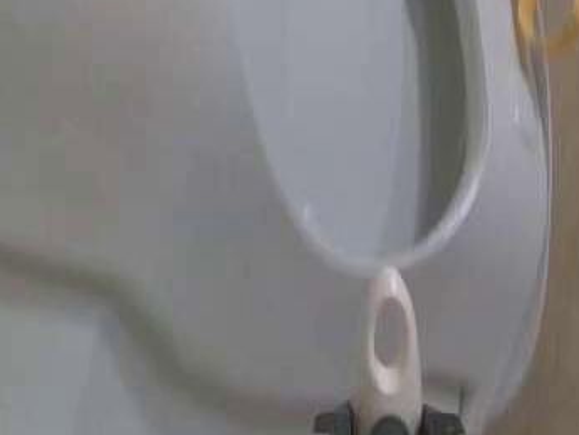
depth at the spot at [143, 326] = 26 centimetres.
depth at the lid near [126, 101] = 23 centimetres.
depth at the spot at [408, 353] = 20 centimetres.
